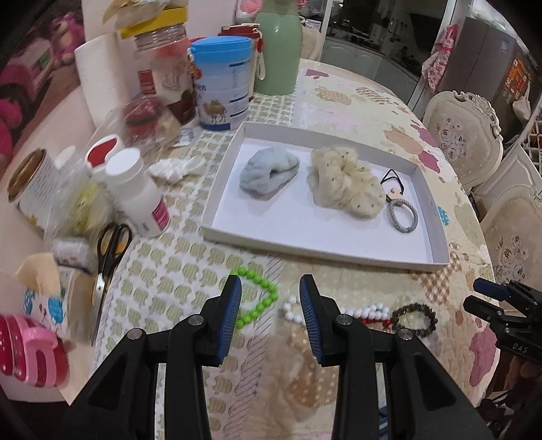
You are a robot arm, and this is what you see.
Operator: Does the blue scrunchie at (269, 173) sit beyond the 580 millimetres mark from the camera? Answer yes or no.
Robot: No
Operator: Is the surface at (311, 280) at a shallower depth than the blue-lidded tin at (222, 83)? Answer yes or no.
Robot: Yes
Operator: What's the distance from my viewpoint to the white tray at (437, 234)? Roughly is fine. Spell it out.
Robot: Two hundred fifty-three millimetres
Operator: Depth estimate for the cream scrunchie at (346, 184), please. Roughly is fine. Spell it out.
Robot: Two hundred fifty-seven millimetres
Operator: how about the surface at (257, 116), is it farther than 180 millimetres from the camera
Answer yes or no.
Robot: Yes
Operator: Which one is less deep in the scene, the surface at (206, 269) or the surface at (261, 143)?
Robot: The surface at (206, 269)
